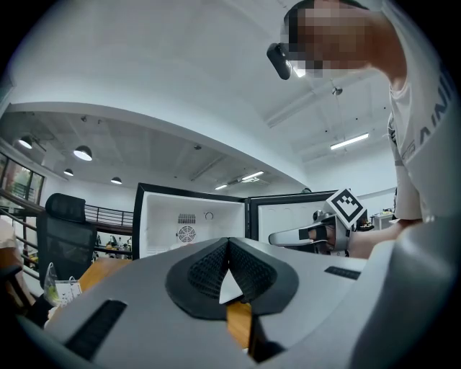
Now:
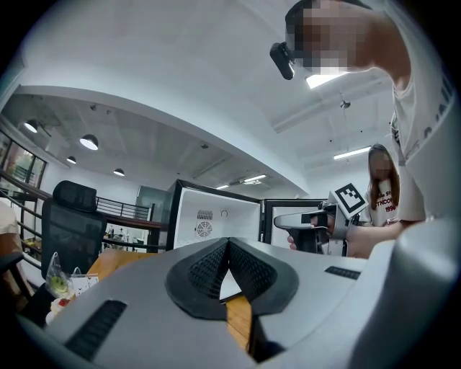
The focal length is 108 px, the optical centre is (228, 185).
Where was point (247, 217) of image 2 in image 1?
[233, 219]
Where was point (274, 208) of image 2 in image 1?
[261, 207]
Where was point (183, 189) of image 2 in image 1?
[145, 192]
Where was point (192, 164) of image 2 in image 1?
[188, 167]
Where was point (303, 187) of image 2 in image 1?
[302, 181]
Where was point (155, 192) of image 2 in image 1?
hidden
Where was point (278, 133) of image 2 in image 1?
[271, 127]
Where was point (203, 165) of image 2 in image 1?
[199, 167]
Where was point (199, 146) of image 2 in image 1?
[192, 148]
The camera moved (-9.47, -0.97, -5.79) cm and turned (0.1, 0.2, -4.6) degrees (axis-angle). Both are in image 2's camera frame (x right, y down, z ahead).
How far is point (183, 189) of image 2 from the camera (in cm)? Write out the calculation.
Same point in image 1: (145, 192)
Lens distortion: too large to triangulate
Depth ≈ 31.9 cm
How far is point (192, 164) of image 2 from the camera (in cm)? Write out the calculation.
Same point in image 1: (188, 167)
Lens distortion: small
With the camera's turn undone = (188, 167) rotated by (-0.1, -0.2, 4.6) degrees = (189, 164)
Shift in x = 189 − 192 = -3 px, too small to triangulate
Depth ≈ 397.4 cm
